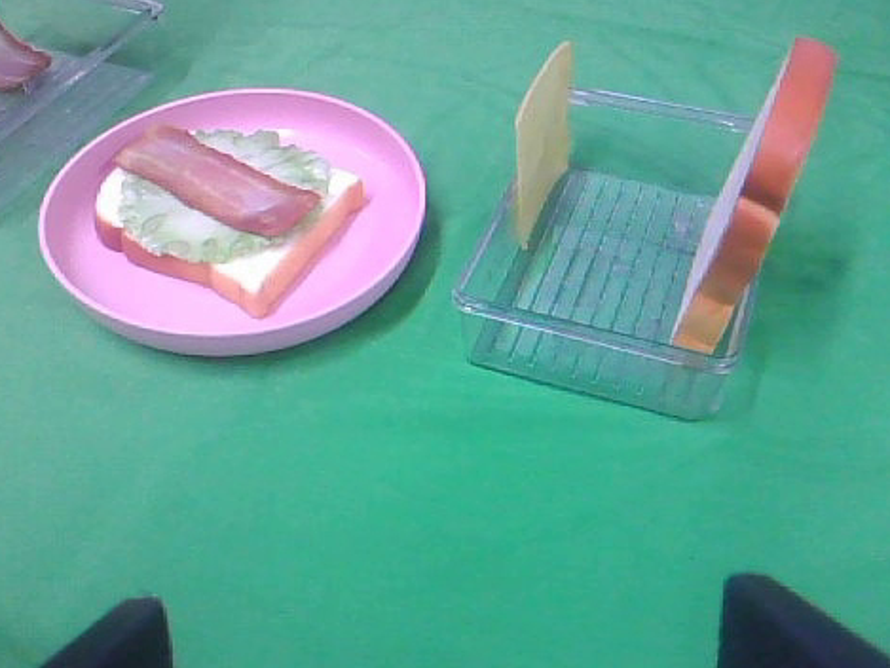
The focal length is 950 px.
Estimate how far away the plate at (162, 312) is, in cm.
50.5
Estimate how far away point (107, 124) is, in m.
0.620
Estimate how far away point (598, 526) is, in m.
0.415
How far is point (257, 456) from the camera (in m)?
0.443
